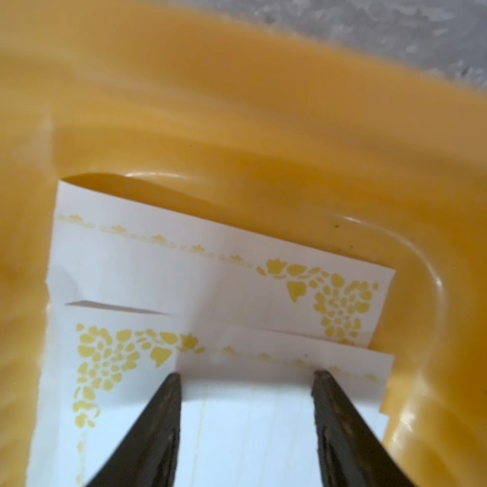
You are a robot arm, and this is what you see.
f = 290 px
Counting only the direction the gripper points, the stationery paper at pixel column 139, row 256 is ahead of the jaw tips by 9 millimeters.
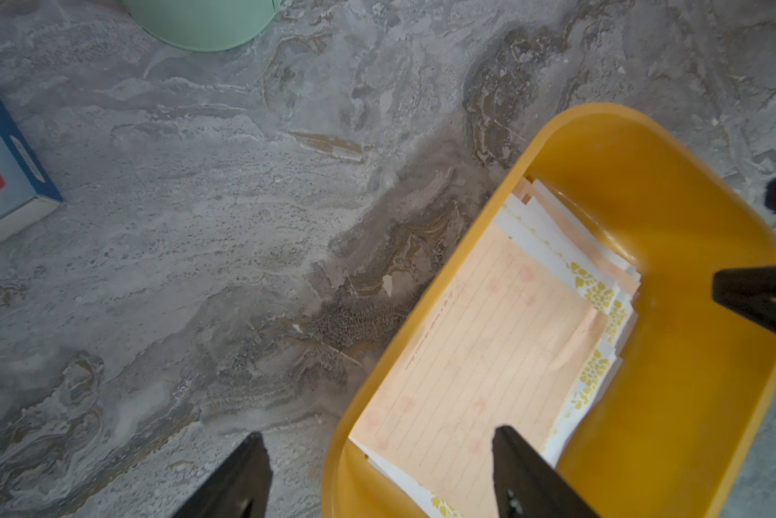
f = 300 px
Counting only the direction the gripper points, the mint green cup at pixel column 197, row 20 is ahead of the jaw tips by 149 millimeters.
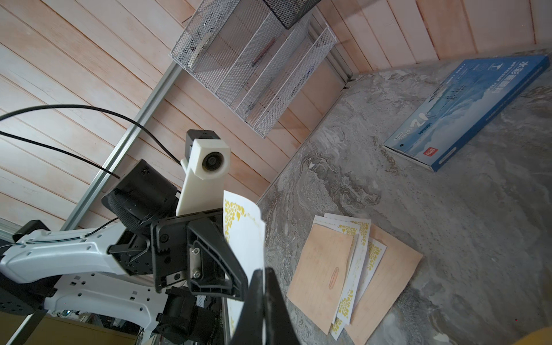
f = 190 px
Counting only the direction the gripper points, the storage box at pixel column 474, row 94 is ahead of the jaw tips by 250 millimeters.
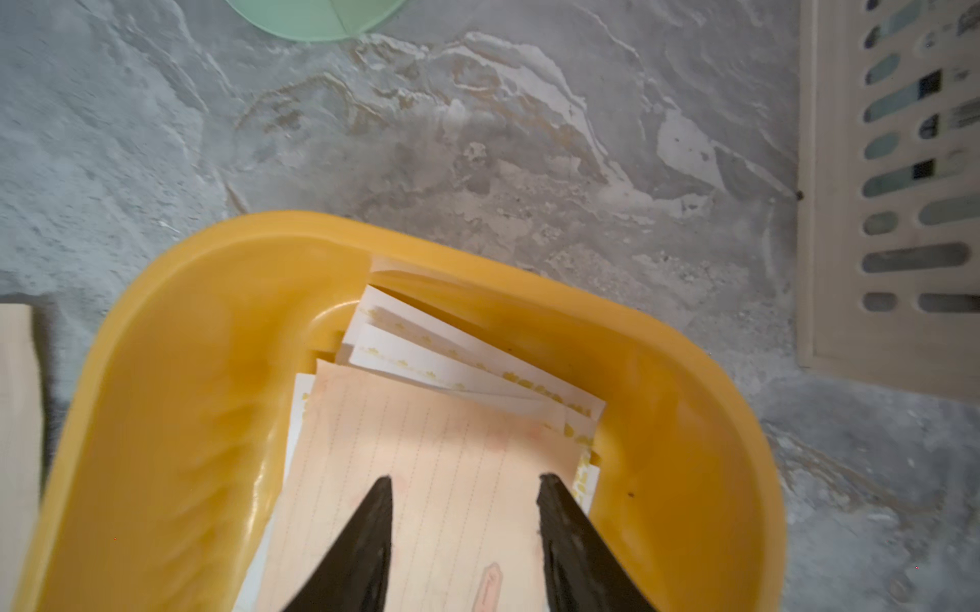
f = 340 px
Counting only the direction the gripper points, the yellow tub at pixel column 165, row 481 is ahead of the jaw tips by 5 millimeters.
